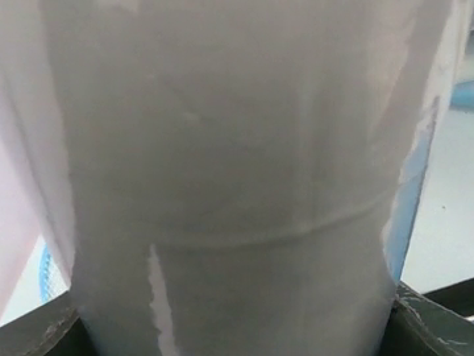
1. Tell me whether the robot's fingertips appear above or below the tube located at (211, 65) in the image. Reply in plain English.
In the image, the robot's fingertips are below the tube located at (211, 65).
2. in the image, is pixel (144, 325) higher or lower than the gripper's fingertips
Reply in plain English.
In the image, pixel (144, 325) appears lower than the gripper's fingertips.
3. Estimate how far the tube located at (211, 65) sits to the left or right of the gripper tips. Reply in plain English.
The side offset from the fingertips to the tube located at (211, 65) works out to 0.1 inches left.
